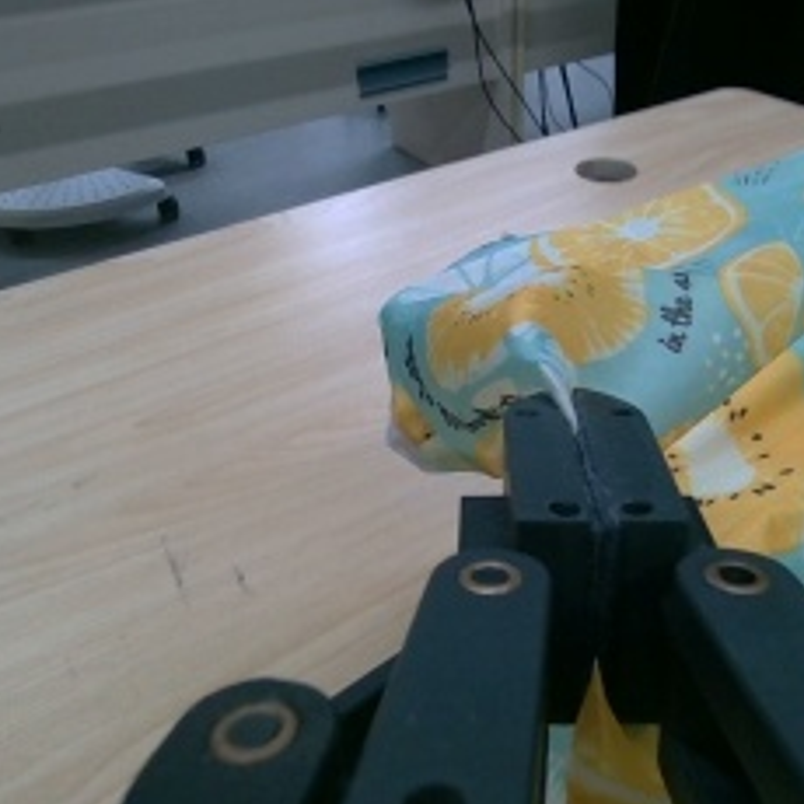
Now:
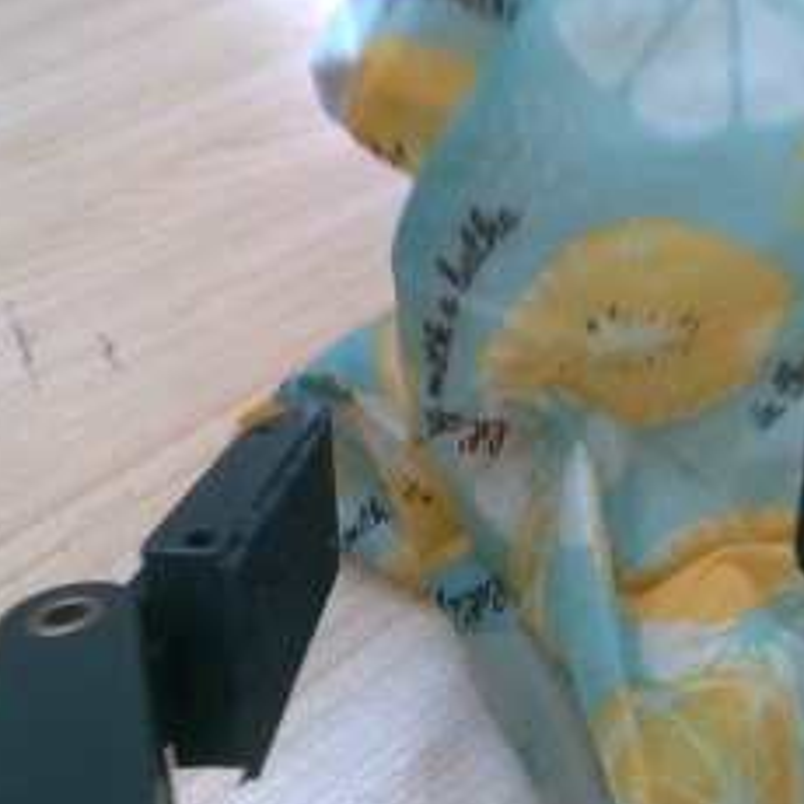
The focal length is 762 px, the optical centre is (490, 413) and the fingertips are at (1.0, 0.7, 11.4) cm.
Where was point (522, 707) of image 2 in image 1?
out of view
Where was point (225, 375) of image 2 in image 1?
[328, 602]
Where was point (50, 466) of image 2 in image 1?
[201, 665]
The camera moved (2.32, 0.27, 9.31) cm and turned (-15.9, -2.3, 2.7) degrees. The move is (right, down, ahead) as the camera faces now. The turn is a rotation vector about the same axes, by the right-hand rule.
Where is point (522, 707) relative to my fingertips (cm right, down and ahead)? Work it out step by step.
Match in image 1: out of view, so can't triangulate
Depth ≈ 14.0 cm
Right of the camera = (x − centre x) × depth ÷ focal length = (522 − 490) × 14.0 ÷ 762 = 0.6 cm
Down from the camera = (y − centre y) × depth ÷ focal length = (707 − 413) × 14.0 ÷ 762 = 5.4 cm
From the fingertips = (right, down, depth) − fingertips = (0.6, 5.4, 14.0) − (1.0, 0.7, 11.4) = (-0.4, 4.7, 2.6) cm
Between the fingers? no
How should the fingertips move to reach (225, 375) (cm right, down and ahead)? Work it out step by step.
Match in image 1: (328, 602)
Lens distortion: small
With the camera's turn undone = (328, 602) rotated by (15.9, 2.3, -2.7) degrees = (368, 393)
Parallax in x = 368 − 225 = 143 px
Pixels from centre = 368 − 490 = -122 px
Depth = (focal length × move right − pixels from centre × move ahead) ÷ parallax = (762 × 2.32 − (-122) × 9.31) ÷ 143 = (1767.84 − (-1135.82)) ÷ 143 = 2903.66 ÷ 143 = 20.3 cm
Right of the camera = (x − centre x) × depth ÷ focal length = (225 − 490) × 20.3 ÷ 762 = -7.1 cm
Down from the camera = (y − centre y) × depth ÷ focal length = (375 − 413) × 20.3 ÷ 762 = -1.0 cm
From the fingertips = (right, down, depth) − fingertips = (-7.1, -1.0, 20.3) − (1.0, 0.7, 11.4) = (-8.1, -1.7, 8.9) cm
Between the fingers? no
